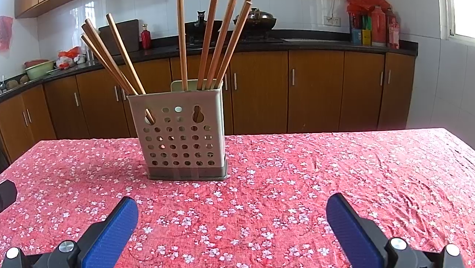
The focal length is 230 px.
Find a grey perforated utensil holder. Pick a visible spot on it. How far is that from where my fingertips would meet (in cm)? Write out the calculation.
Where the fingertips would meet: at (234, 194), depth ≈ 12.9 cm
Grey perforated utensil holder: at (181, 147), depth ≈ 32.5 cm
Forward = object depth − fingertip depth = 32.5 − 12.9 = 19.6 cm
Right of the fingertips ≈ -7.6 cm
Down from the fingertips ≈ -1.4 cm
Total distance = √(forward² + right² + down²) = √(19.6² + (-7.6)² + (-1.4)²) = 21.1 cm
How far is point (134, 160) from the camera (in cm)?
40.8
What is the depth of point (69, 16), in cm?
163.8
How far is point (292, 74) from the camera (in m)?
1.425
